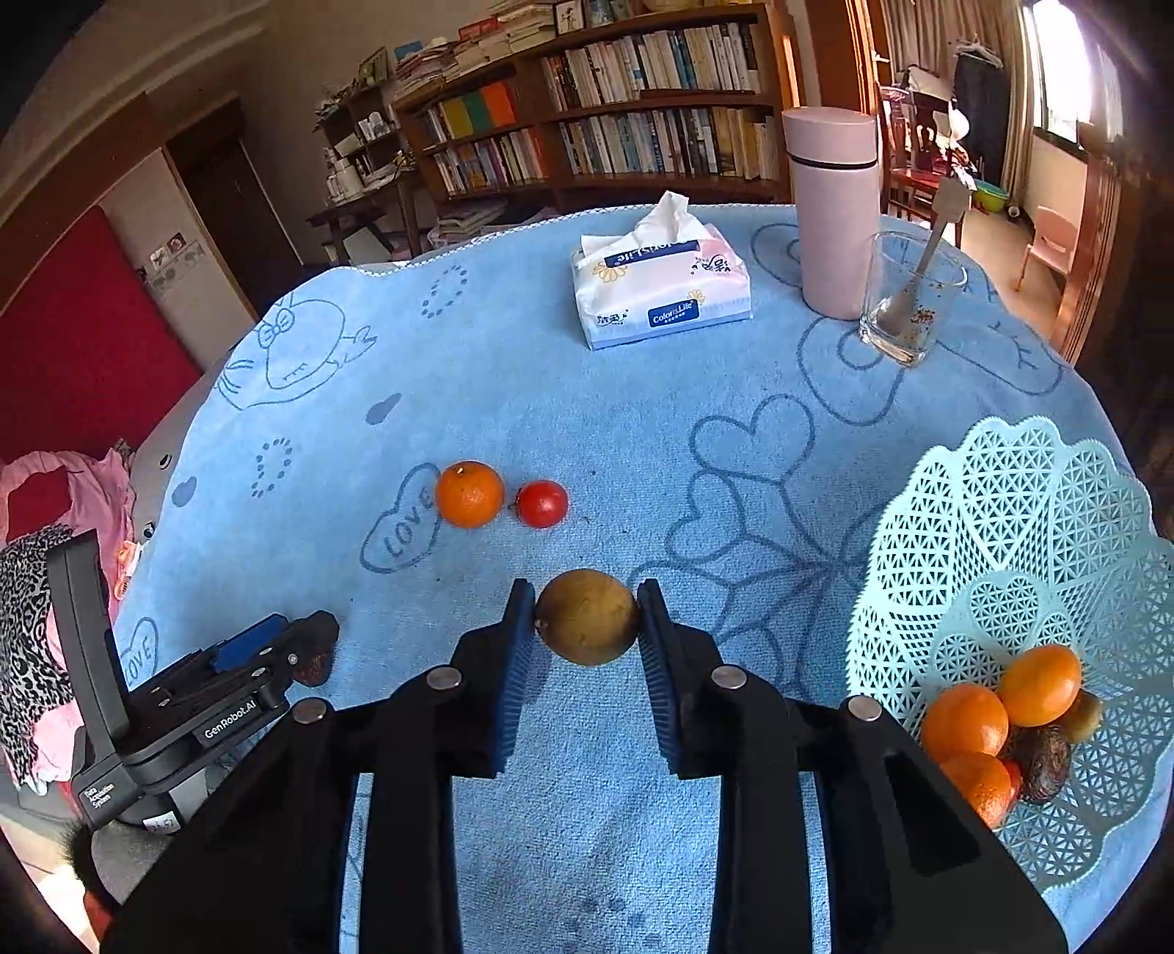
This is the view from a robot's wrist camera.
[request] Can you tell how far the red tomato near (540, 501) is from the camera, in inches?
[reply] roughly 9.3 in
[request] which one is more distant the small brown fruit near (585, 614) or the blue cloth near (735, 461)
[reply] the blue cloth
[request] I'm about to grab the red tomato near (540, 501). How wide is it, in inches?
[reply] roughly 1.1 in
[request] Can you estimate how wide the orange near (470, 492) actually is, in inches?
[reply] roughly 1.6 in
